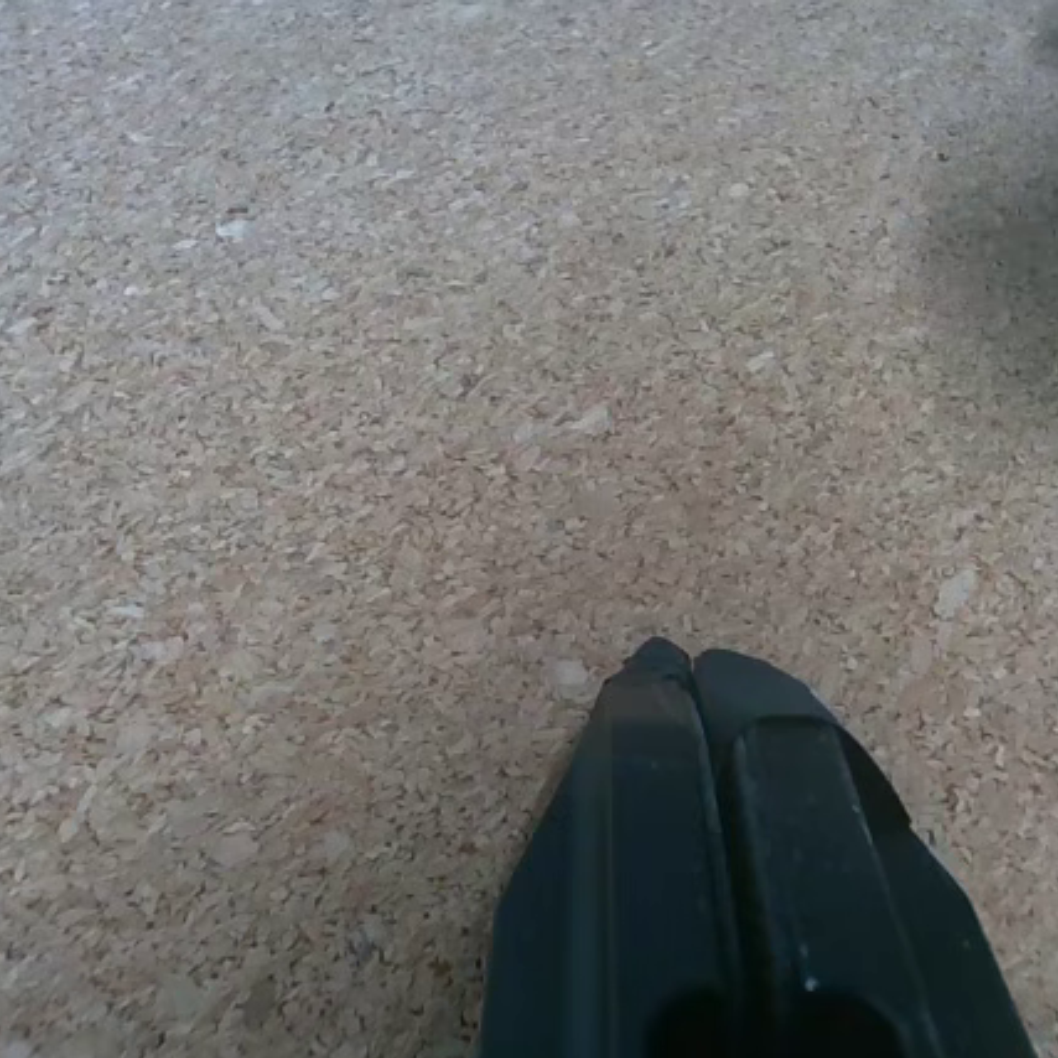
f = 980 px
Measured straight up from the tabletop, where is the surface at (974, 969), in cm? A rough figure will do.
3
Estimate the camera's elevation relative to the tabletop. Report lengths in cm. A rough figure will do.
10
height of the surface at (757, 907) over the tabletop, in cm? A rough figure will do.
3
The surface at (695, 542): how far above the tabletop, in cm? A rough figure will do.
0
